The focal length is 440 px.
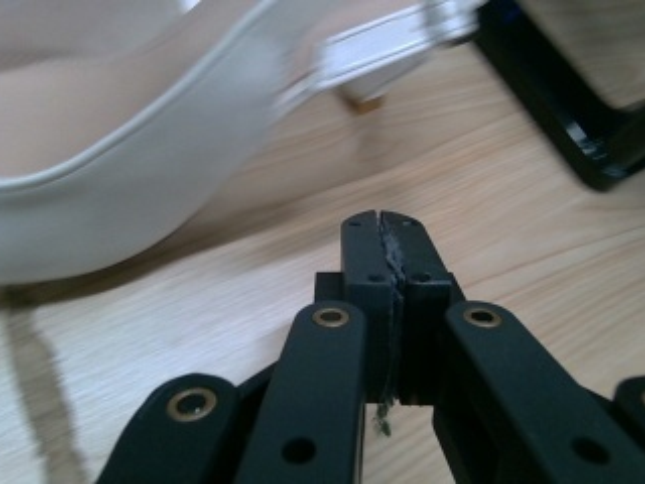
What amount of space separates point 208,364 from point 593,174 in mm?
181

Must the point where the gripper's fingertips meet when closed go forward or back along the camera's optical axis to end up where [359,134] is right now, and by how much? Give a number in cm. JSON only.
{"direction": "forward", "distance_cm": 6.3}

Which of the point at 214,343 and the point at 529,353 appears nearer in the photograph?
the point at 529,353

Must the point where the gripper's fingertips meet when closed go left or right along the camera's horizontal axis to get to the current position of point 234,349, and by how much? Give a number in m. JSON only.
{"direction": "left", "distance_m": 0.038}

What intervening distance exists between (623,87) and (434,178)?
162mm

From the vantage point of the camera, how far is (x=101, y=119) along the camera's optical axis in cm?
14.4

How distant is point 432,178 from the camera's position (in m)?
0.174

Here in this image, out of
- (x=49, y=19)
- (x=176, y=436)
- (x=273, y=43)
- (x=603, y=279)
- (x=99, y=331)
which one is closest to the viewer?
(x=176, y=436)

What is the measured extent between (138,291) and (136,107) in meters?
0.065

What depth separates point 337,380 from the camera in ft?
0.198

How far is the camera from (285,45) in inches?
3.66

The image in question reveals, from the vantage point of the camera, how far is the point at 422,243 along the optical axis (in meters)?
0.096

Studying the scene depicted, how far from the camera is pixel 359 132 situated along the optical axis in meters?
0.175

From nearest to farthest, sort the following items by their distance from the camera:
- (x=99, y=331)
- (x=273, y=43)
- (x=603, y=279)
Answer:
(x=273, y=43)
(x=99, y=331)
(x=603, y=279)

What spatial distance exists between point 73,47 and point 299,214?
3.86 inches

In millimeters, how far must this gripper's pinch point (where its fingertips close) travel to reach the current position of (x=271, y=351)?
44

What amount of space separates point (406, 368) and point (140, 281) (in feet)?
0.263

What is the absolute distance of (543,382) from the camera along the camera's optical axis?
0.058 meters

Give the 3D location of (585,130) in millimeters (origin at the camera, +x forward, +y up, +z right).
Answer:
(197, 52, 121)

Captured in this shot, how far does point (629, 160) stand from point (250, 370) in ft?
0.589

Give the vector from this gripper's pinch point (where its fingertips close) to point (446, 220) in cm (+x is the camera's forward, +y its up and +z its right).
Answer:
(5.6, 1.0, 3.5)

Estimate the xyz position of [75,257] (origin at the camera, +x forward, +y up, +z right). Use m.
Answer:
(0.107, -0.004, -0.060)

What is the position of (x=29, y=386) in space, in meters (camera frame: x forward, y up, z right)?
(0.108, -0.035, -0.071)

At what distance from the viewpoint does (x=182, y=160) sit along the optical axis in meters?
0.105

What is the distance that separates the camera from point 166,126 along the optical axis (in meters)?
0.096

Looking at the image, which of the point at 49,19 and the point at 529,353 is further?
the point at 49,19
